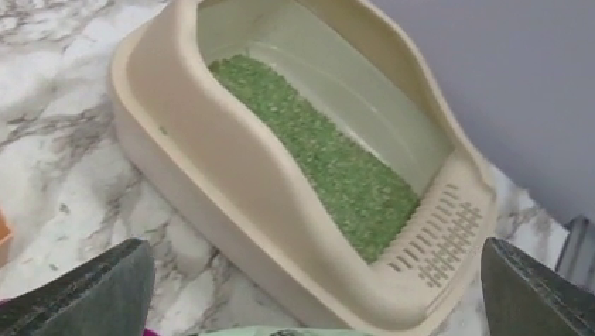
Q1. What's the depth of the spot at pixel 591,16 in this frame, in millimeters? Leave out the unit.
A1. 683

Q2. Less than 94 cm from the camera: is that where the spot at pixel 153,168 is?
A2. yep

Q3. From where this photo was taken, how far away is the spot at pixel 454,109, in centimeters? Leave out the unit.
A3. 83.8

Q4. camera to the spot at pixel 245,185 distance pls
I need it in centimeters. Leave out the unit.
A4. 46.6

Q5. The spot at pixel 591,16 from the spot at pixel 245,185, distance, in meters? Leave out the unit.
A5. 0.476

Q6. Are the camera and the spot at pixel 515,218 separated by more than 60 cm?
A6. yep

